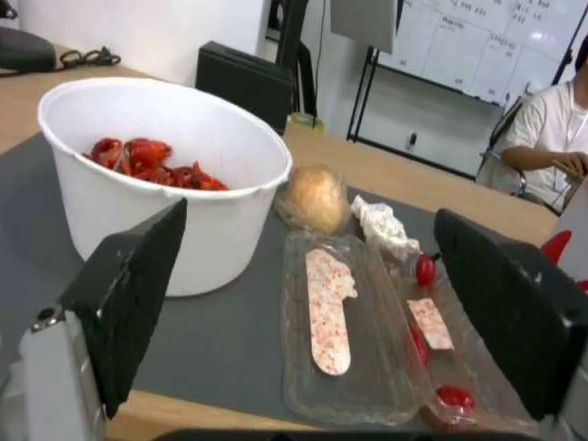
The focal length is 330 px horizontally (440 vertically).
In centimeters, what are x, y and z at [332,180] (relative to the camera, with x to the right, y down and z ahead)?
(5.1, -4.0, 43.7)

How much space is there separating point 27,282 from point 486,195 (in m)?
0.93

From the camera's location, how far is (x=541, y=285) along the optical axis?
0.266 feet

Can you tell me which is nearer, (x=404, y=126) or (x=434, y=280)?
(x=434, y=280)

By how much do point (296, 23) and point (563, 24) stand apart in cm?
291.4

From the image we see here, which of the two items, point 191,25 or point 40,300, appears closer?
point 40,300

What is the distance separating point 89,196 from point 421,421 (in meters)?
0.29

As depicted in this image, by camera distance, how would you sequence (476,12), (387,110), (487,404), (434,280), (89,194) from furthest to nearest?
1. (387,110)
2. (476,12)
3. (434,280)
4. (487,404)
5. (89,194)

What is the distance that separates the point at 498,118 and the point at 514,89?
0.880 feet

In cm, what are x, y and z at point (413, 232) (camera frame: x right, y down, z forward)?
(19.6, 1.5, 54.1)

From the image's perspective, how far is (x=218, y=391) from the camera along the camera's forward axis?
0.24 m

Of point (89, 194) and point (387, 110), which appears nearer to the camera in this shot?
point (89, 194)

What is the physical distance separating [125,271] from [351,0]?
77.67 inches

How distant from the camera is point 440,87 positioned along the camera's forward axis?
2.88m

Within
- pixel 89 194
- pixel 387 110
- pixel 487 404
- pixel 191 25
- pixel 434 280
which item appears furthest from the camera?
pixel 387 110

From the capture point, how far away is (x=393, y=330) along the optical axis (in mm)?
311

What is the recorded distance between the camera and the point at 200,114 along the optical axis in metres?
0.41

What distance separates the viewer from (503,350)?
92 millimetres

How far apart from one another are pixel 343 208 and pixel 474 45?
291.9 cm

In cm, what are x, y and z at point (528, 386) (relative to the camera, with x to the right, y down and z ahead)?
(6.0, 3.2, 8.4)

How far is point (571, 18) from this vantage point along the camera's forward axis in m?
2.64

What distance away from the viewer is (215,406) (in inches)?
9.11

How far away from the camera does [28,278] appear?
257 mm
